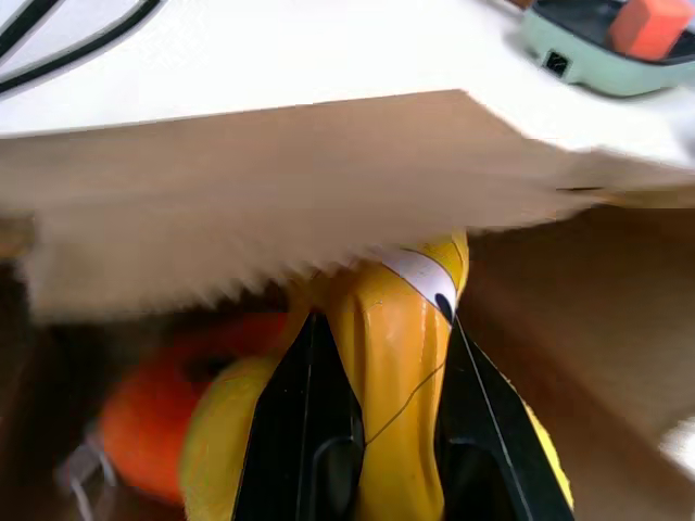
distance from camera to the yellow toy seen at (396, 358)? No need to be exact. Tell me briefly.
Estimated at 6cm.
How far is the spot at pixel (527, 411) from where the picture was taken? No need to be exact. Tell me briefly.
6cm.
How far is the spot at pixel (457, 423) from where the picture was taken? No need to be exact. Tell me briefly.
Looks like 6cm.
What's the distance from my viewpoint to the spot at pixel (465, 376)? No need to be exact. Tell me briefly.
6cm or so.
